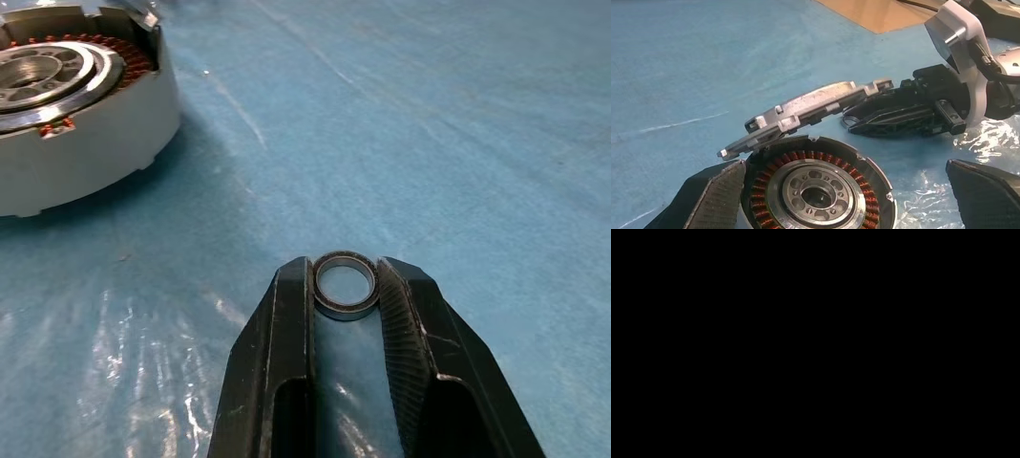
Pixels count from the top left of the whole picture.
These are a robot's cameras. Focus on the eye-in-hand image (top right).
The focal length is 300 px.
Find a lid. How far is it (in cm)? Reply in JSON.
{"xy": [803, 108], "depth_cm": 13.2}
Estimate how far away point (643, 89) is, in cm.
26.1
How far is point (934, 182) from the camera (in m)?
0.256
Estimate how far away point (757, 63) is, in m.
0.337
